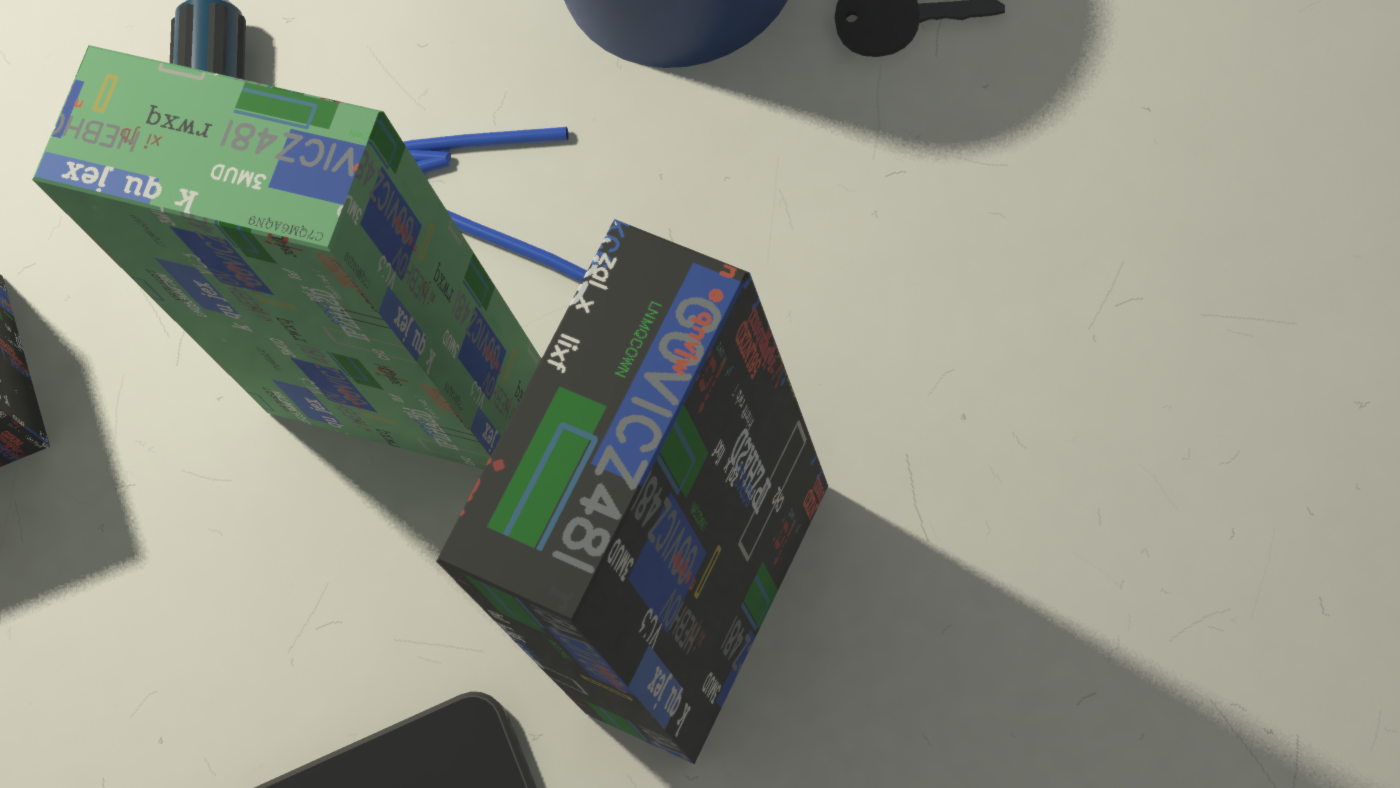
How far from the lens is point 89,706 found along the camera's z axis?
2.401 ft

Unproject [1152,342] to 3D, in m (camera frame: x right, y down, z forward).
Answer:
(0.135, -0.015, 0.716)

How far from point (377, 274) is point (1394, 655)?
0.304m

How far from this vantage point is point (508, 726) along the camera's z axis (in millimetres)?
701

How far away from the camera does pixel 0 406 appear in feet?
2.392

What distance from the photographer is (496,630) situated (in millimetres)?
719

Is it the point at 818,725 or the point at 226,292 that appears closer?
the point at 226,292

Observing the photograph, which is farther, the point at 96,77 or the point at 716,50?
the point at 716,50

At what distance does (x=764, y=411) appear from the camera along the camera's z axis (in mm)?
618

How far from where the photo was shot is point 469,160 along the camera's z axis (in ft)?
2.537

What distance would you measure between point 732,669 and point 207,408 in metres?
0.193

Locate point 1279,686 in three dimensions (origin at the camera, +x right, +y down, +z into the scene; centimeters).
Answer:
(16.3, 8.3, 67.7)

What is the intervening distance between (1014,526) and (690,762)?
0.117m

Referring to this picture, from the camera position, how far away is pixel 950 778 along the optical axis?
68.3 cm

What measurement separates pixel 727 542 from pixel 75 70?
31.6 cm

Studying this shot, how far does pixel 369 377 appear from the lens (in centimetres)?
67.2

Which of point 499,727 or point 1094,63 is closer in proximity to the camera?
point 499,727
